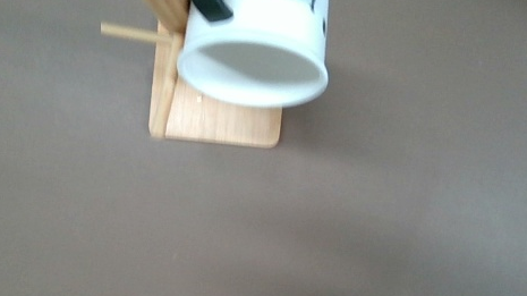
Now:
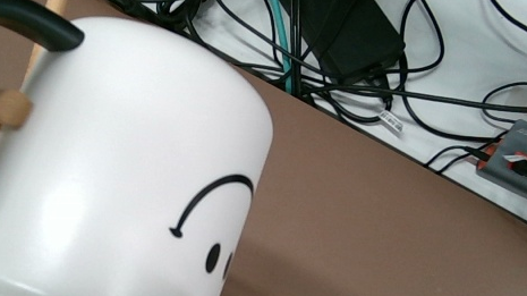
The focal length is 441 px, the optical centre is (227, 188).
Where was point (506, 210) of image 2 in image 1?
out of view
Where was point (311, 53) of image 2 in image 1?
out of view
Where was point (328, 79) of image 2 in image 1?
out of view
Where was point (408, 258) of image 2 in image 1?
[451, 43]
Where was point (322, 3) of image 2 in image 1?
out of view
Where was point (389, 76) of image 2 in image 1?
out of view
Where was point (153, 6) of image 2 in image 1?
out of view
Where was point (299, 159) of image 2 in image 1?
out of view
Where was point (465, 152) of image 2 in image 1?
out of view
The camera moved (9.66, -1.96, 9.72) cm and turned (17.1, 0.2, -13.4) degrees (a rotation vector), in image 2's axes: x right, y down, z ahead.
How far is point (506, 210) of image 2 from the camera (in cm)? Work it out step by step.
Same point in image 1: out of view, so can't triangulate
Depth: about 47.0 cm
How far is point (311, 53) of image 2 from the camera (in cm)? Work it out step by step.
Same point in image 1: out of view, so can't triangulate
Depth: about 50.4 cm
